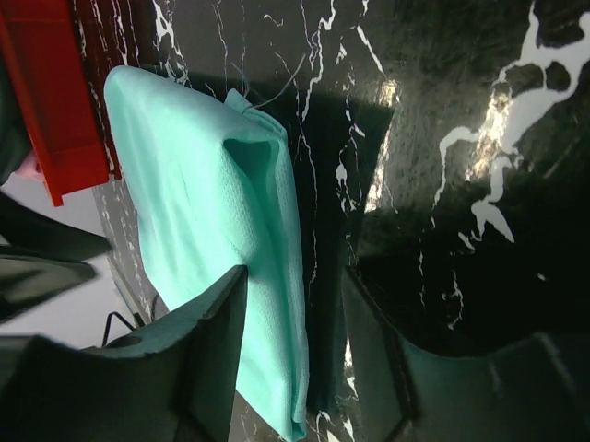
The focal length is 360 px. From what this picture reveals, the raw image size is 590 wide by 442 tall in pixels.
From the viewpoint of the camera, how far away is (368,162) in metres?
0.13

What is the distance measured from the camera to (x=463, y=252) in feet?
0.35

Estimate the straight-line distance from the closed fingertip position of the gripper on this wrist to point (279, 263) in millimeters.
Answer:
12

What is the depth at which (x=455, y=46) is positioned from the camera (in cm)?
9.1

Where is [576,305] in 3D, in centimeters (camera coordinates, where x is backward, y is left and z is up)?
(-8.7, -6.8, -2.0)

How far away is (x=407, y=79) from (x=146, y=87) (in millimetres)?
168

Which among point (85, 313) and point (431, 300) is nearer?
point (431, 300)

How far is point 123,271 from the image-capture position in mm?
705

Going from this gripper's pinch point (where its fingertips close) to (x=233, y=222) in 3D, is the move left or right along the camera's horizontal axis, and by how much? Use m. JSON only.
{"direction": "left", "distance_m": 0.025}

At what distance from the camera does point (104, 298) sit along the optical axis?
0.90 meters

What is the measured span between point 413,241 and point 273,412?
0.14m

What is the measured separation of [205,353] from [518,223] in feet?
0.27

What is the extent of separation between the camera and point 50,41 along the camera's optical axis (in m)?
0.40

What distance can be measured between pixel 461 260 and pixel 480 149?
0.03 meters

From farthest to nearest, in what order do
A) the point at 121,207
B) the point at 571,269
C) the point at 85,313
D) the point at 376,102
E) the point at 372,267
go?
the point at 85,313, the point at 121,207, the point at 372,267, the point at 376,102, the point at 571,269

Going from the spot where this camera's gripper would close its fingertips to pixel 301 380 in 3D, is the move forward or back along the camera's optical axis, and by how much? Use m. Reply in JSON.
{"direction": "forward", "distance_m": 0.035}

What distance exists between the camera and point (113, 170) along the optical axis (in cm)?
48.3

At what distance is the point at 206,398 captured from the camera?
0.268ft

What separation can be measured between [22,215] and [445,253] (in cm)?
32.4

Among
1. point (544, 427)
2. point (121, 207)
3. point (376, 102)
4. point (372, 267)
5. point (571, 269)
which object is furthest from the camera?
point (121, 207)

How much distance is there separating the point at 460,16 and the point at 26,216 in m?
0.34

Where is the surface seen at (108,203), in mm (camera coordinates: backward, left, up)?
(-601, 319, 35)

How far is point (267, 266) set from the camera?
0.16 metres

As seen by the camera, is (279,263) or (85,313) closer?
(279,263)

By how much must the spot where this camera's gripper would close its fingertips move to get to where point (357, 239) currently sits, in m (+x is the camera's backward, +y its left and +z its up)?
(0.007, -0.025, 0.014)

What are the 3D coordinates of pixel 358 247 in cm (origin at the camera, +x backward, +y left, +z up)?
(-14.4, -2.4, -0.9)
